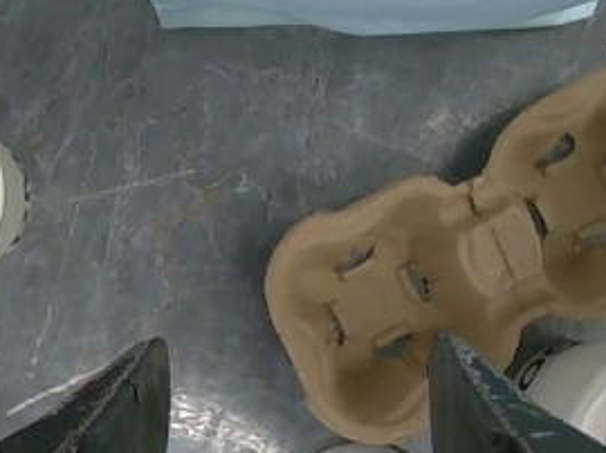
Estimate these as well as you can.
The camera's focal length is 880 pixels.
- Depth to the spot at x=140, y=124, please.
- 41.8 centimetres or so.
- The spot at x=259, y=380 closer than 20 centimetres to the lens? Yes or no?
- no
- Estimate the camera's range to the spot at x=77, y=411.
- Depth: 10.7 centimetres.
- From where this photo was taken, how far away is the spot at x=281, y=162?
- Somewhere near 42.4 centimetres.
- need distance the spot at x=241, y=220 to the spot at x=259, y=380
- roughly 7.7 centimetres
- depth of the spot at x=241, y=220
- Roughly 42.2 centimetres from the viewpoint.
